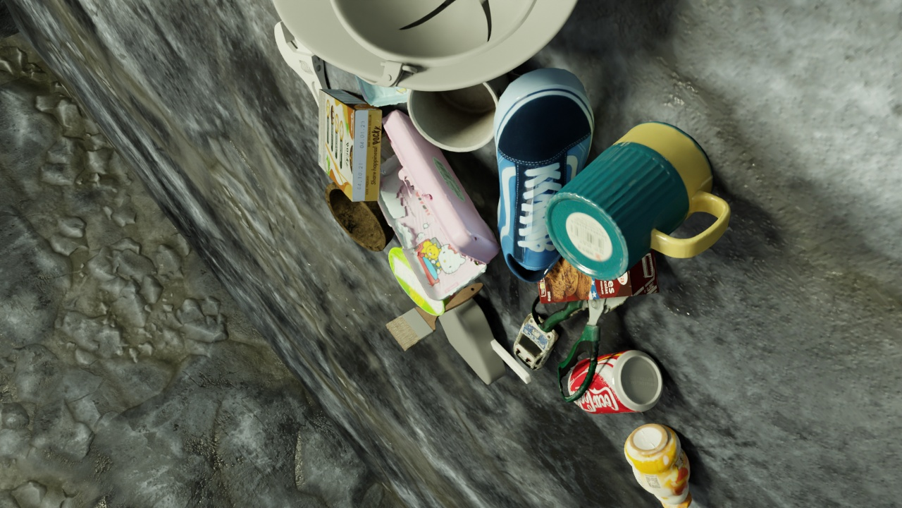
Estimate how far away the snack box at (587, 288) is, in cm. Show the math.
Edge pixels: (538, 282), (657, 273)
Real span ~ 11.6 cm
Span in pixels = sqrt((657 - 538)**2 + (282 - 273)**2) = 119 px
Focal length ~ 650 px
Distance from the camera = focal length * real span / span in pixels = 650 * 11.6 / 119 = 63.4 cm
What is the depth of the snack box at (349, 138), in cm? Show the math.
Edge pixels: (349, 93), (349, 200)
Real span ~ 13.0 cm
Span in pixels = 200 - 93 = 107 px
Distance from the camera = focal length * real span / span in pixels = 650 * 13.0 / 107 = 79.0 cm
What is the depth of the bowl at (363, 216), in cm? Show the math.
Edge pixels: (329, 184), (384, 248)
Real span ~ 12.4 cm
Span in pixels = sqrt((384 - 329)**2 + (248 - 184)**2) = 84 px
Distance from the camera = focal length * real span / span in pixels = 650 * 12.4 / 84 = 96.0 cm
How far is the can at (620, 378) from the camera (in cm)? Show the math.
Edge pixels: (567, 384), (662, 380)
Real span ~ 10.5 cm
Span in pixels = sqrt((662 - 567)**2 + (384 - 380)**2) = 95 px
Distance from the camera = focal length * real span / span in pixels = 650 * 10.5 / 95 = 71.8 cm
